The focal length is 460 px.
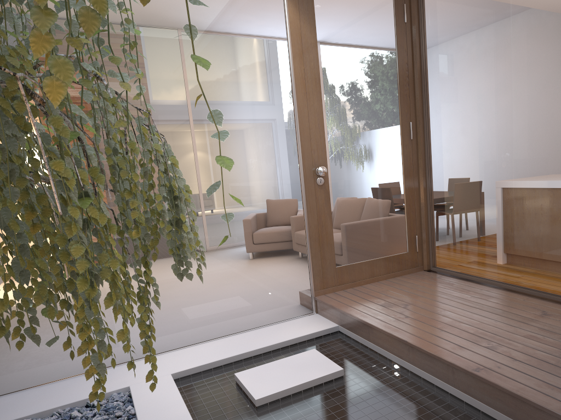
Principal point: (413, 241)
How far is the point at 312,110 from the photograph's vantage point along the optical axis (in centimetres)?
345

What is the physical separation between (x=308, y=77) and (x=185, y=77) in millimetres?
836

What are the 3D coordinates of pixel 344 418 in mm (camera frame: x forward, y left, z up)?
(2201, 296, -847)

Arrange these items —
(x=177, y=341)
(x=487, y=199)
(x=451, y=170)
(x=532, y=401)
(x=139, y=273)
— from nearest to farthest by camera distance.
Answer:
(x=139, y=273)
(x=532, y=401)
(x=177, y=341)
(x=487, y=199)
(x=451, y=170)

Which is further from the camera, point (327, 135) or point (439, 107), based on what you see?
point (439, 107)

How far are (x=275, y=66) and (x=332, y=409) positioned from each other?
2371 mm

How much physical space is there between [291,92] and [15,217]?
114 inches

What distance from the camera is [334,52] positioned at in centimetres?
351

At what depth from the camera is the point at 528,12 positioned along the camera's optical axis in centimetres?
298

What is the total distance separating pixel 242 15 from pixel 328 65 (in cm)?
67

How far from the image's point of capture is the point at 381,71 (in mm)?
3759

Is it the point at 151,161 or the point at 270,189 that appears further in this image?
the point at 270,189

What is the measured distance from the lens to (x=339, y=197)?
3.67 m

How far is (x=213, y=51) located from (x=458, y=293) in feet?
7.81

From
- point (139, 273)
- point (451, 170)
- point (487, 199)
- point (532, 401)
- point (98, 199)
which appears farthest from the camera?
point (451, 170)

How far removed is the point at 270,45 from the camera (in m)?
3.22

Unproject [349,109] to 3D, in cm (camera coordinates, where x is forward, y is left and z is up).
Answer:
(363, 50, 104)

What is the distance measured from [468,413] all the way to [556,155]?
1704mm

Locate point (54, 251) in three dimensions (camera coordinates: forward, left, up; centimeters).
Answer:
(99, 76, -2)

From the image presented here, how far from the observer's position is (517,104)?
3.16 metres

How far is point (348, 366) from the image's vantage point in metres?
2.77

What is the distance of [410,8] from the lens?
3.84 metres

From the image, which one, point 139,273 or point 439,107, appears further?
point 439,107
